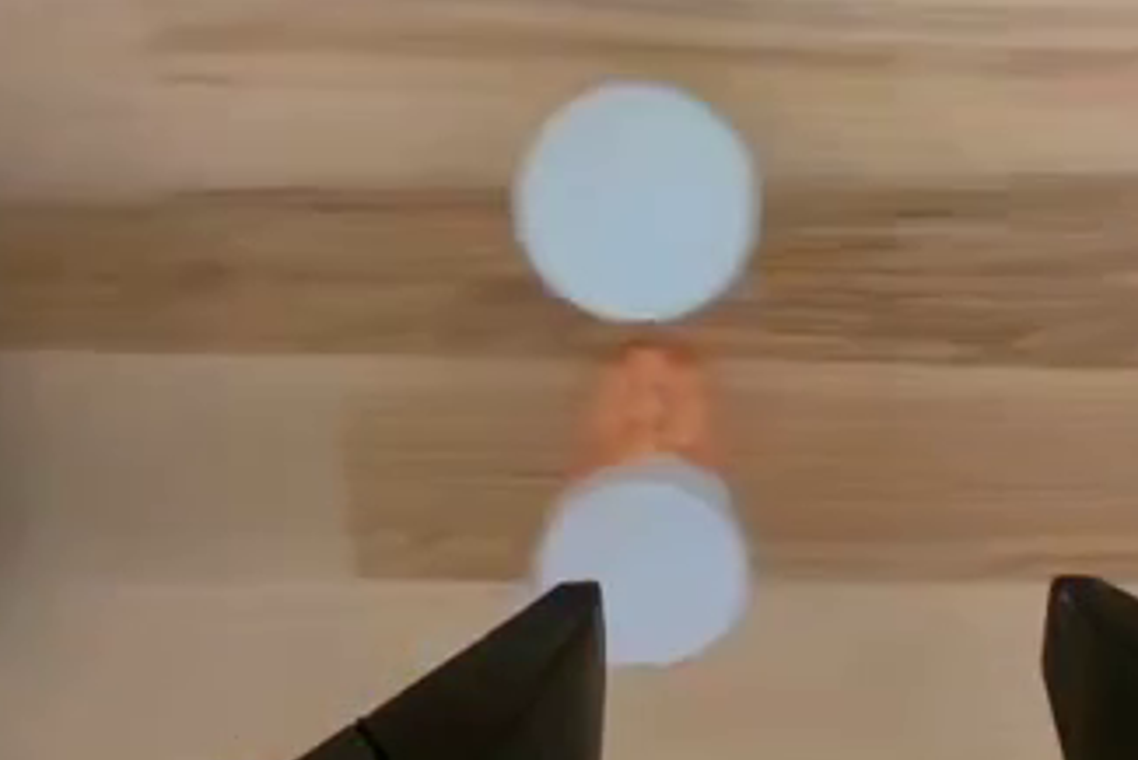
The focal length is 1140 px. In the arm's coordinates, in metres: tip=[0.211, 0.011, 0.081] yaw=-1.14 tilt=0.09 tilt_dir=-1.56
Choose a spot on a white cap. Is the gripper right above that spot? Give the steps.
White cap: at (635, 180)
Where the gripper would land: (736, 339)
Error right in the image ~ -0.016 m
Error up in the image ~ 0.038 m
Image right, in the arm's axes = (cos(yaw), sin(yaw)) = (cos(-1.14), sin(-1.14)) = (0.418, -0.909)
Image up, in the arm's axes = (-sin(yaw), cos(yaw)) = (0.909, 0.418)
Move = error right * image right + error up * image up = -0.016 * (0.418, -0.909) + 0.038 * (0.909, 0.418) = (0.028, 0.030) m
New position = tip + move = (0.211, 0.011) + (0.028, 0.030) = (0.239, 0.041) m
Distance to move = sqrt(0.028**2 + 0.030**2) = 0.041 m
Lined up (within 0.02 m)? 0.041 >= 0.02, so no
